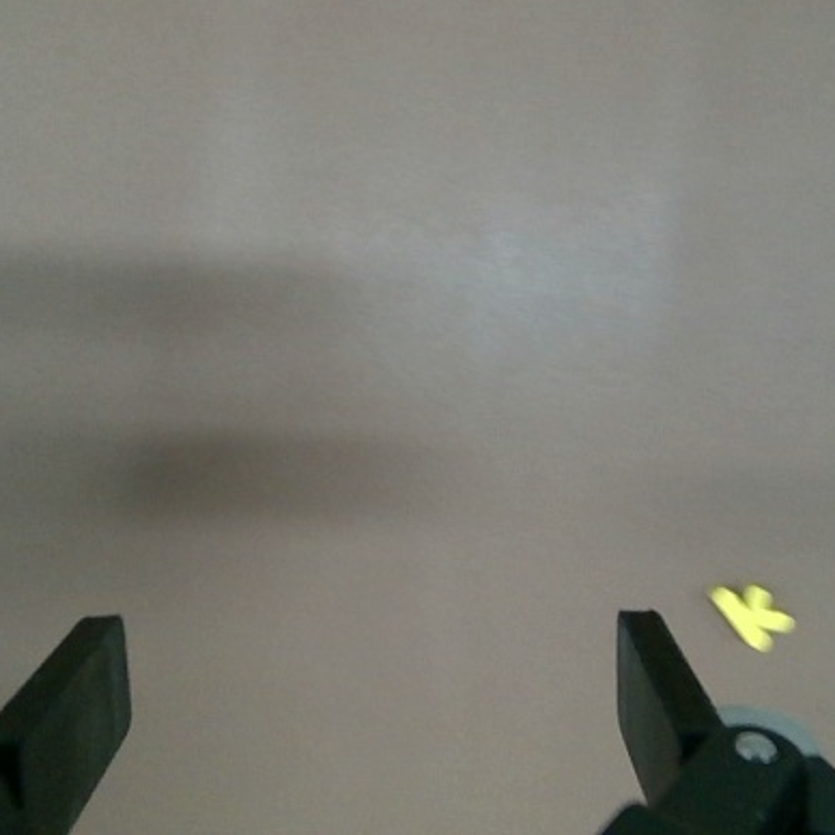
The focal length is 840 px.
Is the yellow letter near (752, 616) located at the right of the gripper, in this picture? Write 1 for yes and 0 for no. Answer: 1
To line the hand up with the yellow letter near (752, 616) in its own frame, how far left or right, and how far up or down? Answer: right by 157 millimeters, then down by 95 millimeters
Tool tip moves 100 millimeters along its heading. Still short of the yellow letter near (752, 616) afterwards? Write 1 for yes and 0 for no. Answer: 1
